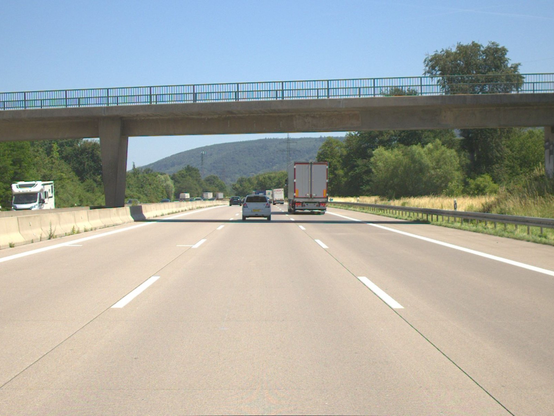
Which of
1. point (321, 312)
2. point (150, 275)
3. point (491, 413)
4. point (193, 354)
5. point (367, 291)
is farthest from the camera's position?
point (150, 275)

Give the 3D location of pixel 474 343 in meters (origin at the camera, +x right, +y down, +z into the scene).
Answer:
(2.03, 1.38, 12.19)

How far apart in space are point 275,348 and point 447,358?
174 cm

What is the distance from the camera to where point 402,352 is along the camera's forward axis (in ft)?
37.8

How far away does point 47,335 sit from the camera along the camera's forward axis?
12783mm

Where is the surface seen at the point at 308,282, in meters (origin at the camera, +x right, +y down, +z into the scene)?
(0.53, 1.26, 20.23)

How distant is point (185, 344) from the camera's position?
1202cm

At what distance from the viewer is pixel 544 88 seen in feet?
199

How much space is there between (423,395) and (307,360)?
1960mm

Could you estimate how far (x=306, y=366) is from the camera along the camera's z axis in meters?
10.5

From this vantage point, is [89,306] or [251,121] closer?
[89,306]

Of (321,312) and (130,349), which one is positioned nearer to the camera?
(130,349)

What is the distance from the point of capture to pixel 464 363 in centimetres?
1084

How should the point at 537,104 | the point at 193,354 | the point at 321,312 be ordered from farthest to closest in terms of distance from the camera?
the point at 537,104, the point at 321,312, the point at 193,354

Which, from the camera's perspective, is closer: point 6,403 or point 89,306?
point 6,403

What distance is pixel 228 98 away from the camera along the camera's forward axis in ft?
211

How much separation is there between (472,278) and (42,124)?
50.7 metres

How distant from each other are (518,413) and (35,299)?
33.4ft

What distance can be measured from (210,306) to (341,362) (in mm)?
5569

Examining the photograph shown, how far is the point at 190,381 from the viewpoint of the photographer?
969 centimetres

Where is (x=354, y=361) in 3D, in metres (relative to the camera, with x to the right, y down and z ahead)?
(0.71, 1.40, 10.99)

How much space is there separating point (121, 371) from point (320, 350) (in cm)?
223

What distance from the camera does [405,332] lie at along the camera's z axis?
13.1 metres
